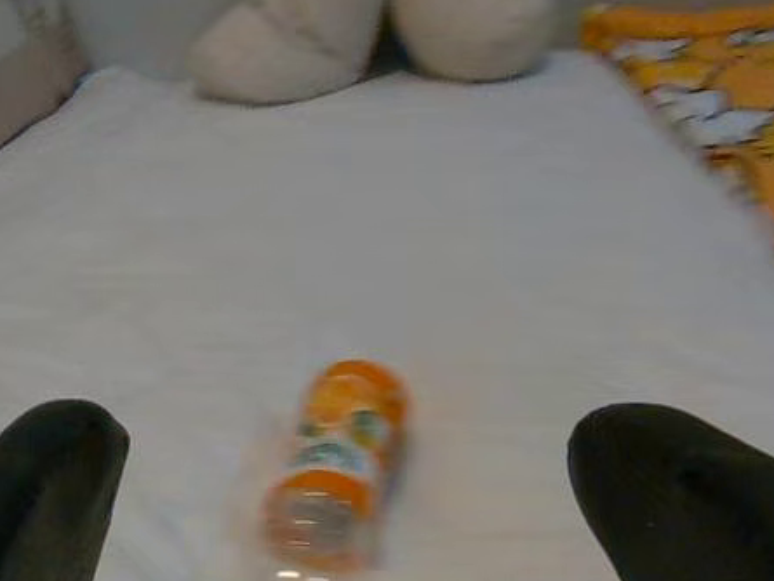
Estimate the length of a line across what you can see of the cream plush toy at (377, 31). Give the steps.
Physical span ≈ 44.7 cm
Opposite edges: (207, 31), (550, 31)
Span in the image = 550 - 207 = 343 px
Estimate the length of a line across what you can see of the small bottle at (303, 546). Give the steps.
Physical span ≈ 5.3 cm
Opposite edges: (259, 537), (371, 561)
Span in the image = √((371 - 259)² + (561 - 537)²) = 115 px
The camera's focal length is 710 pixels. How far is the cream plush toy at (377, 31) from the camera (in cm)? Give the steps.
Distance from the camera = focal length · physical span / span in the image = 710 · 44.7 / 343 = 92.5 cm
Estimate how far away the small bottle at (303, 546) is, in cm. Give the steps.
Distance from the camera = focal length · physical span / span in the image = 710 · 5.3 / 115 = 32.7 cm
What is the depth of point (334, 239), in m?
0.596
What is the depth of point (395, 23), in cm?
93.6
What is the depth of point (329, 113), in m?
0.864
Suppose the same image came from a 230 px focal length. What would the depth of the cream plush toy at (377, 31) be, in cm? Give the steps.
Distance from the camera = focal length · physical span / span in the image = 230 · 44.7 / 343 = 30.0 cm
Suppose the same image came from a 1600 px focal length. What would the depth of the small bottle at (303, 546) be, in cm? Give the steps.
Distance from the camera = focal length · physical span / span in the image = 1600 · 5.3 / 115 = 73.7 cm
